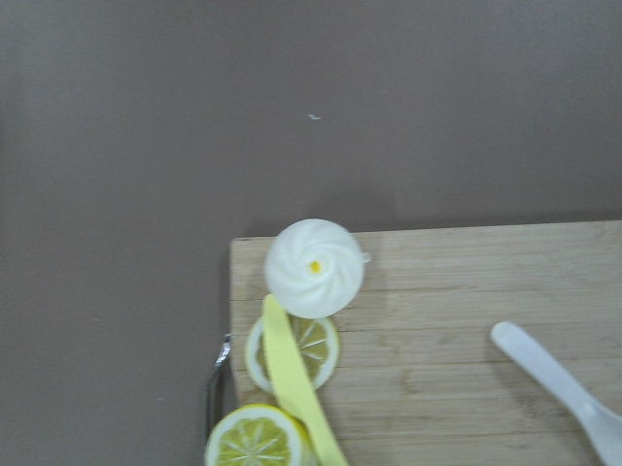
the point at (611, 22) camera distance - 12.5 in
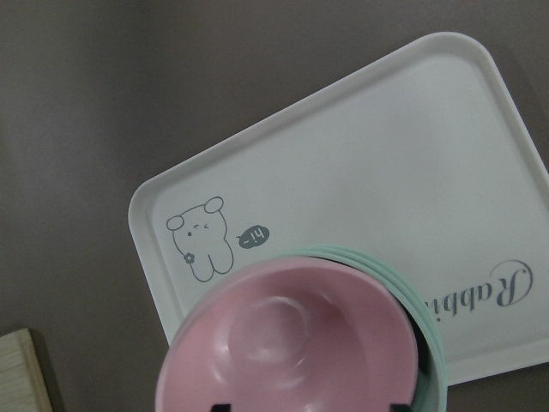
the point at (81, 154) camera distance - 15.1 in
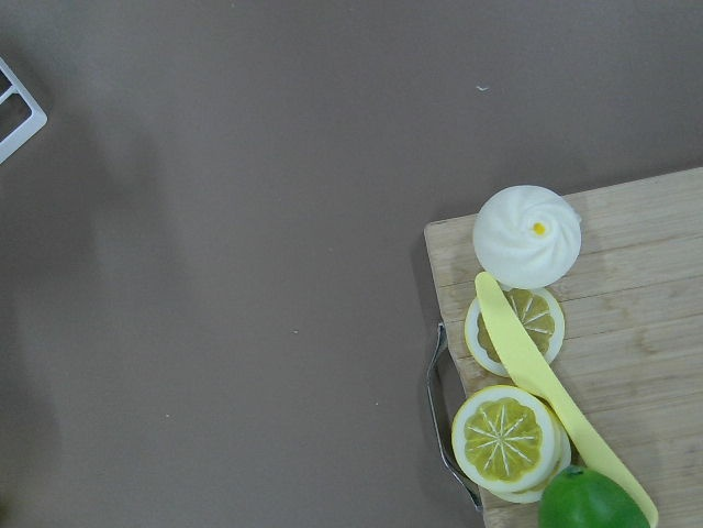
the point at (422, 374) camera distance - 12.8 in
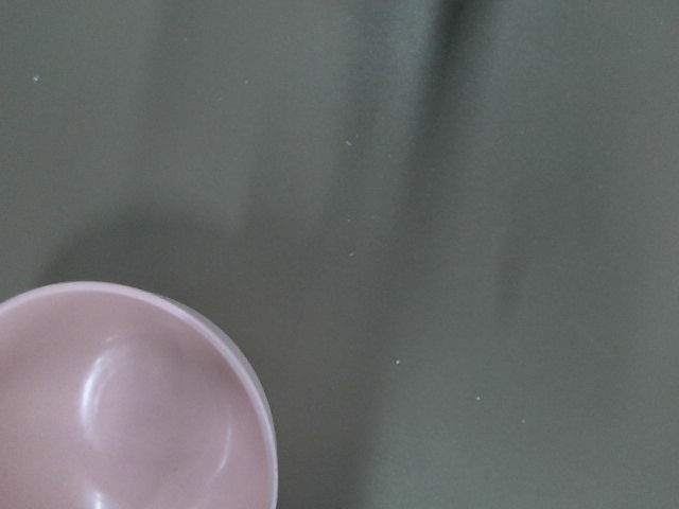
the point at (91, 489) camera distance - 8.6 in
